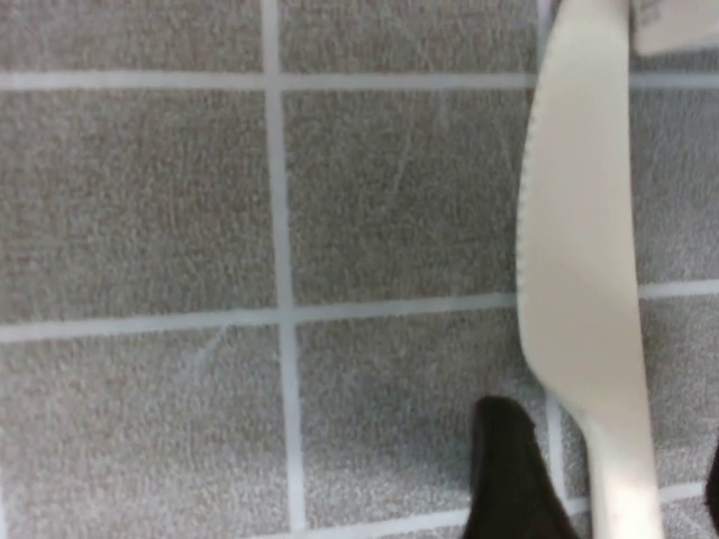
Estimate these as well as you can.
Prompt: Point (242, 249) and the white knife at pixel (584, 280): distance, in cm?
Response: 5.9 centimeters or so.

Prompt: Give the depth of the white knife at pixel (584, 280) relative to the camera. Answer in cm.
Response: Close to 11.8 centimeters.

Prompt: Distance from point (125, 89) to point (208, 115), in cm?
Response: Roughly 1.3 centimeters.

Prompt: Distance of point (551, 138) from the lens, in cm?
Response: It's 11.9 centimeters away.

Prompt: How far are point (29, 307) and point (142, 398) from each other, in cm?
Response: They're about 2.3 centimeters apart.

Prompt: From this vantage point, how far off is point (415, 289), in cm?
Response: About 11.8 centimeters from the camera.

